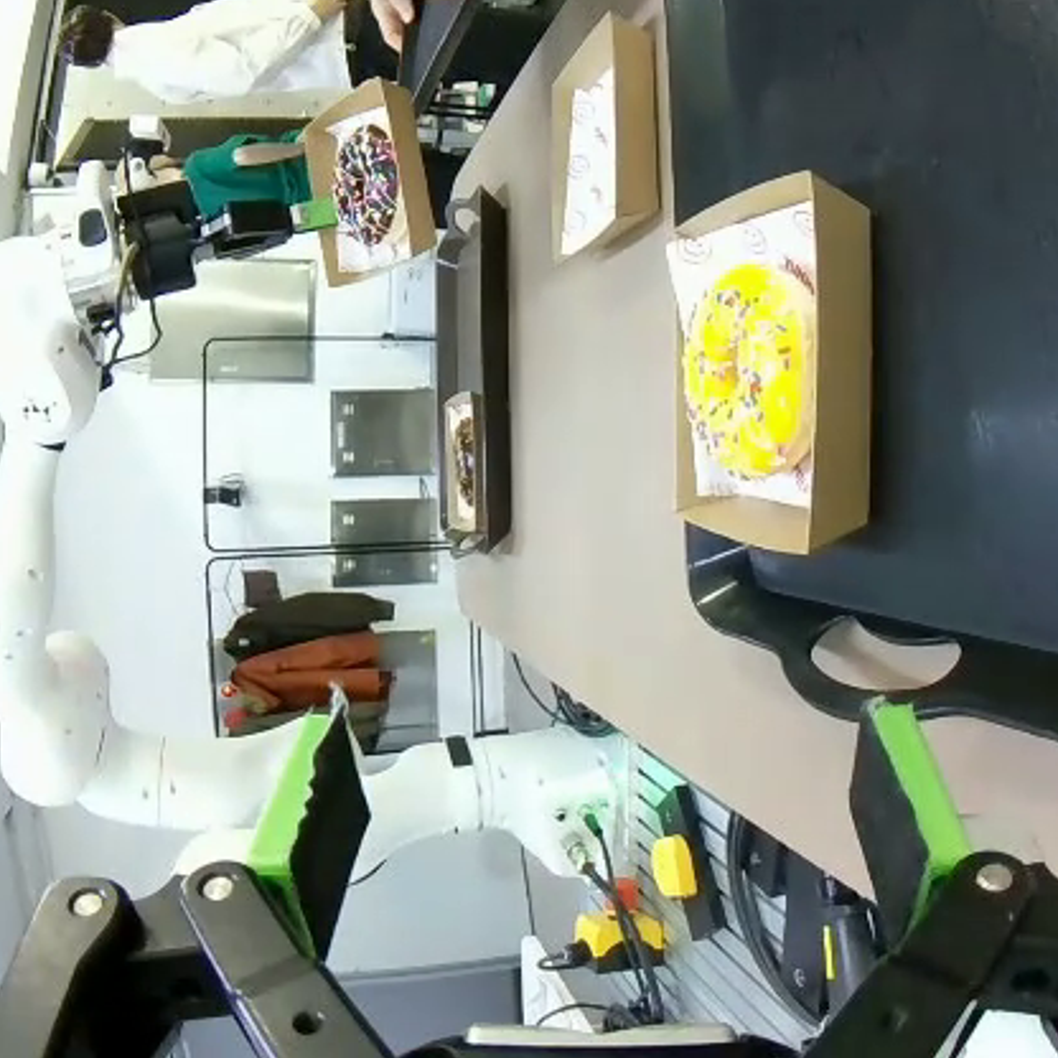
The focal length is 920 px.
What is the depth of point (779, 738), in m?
0.434
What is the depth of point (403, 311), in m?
4.350
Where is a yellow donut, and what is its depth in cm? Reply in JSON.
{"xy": [748, 349], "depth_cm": 37.9}
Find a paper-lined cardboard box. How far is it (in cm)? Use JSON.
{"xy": [840, 502], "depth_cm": 34.1}
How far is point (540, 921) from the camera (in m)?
4.170
